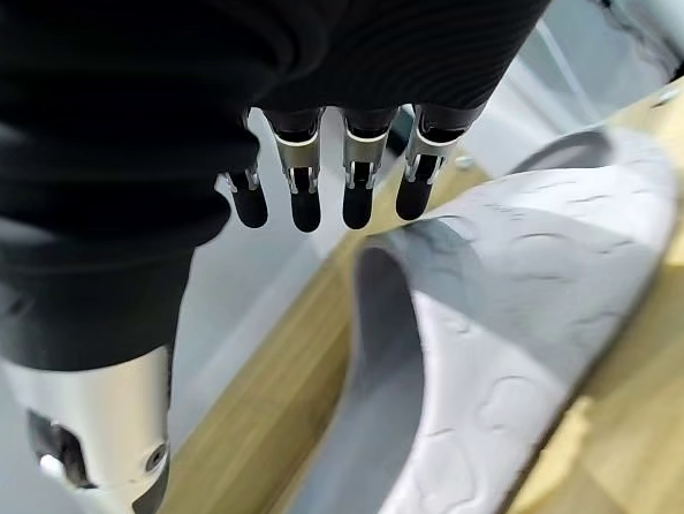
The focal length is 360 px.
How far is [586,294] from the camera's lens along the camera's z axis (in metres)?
0.130

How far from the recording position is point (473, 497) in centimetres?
10.6

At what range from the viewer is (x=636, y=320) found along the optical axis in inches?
5.44

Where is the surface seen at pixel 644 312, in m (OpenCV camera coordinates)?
(0.112, 0.021, 0.138)

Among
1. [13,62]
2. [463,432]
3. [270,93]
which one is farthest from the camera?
[463,432]

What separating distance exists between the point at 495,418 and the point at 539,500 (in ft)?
0.093

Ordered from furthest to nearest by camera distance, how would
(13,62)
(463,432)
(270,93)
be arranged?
(463,432), (270,93), (13,62)

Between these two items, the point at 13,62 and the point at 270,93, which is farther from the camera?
the point at 270,93

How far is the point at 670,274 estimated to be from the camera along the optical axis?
0.143 metres

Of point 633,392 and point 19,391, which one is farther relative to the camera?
point 633,392

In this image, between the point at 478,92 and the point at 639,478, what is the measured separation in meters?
0.113

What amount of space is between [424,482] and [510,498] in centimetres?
3.4

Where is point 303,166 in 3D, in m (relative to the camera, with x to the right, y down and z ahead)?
(-0.016, -0.036, 0.147)

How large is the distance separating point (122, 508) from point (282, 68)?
0.089m

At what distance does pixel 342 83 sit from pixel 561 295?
10.5 cm

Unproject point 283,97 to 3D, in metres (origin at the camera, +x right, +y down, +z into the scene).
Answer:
(-0.012, -0.034, 0.079)

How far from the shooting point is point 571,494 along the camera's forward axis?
0.108 meters

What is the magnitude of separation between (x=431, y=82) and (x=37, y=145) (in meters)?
0.070

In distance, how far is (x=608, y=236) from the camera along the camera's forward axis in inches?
5.40

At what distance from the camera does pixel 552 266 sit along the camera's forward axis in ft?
0.432

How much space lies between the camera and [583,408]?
0.412 feet

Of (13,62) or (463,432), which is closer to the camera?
(13,62)

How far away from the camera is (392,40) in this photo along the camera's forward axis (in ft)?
0.214
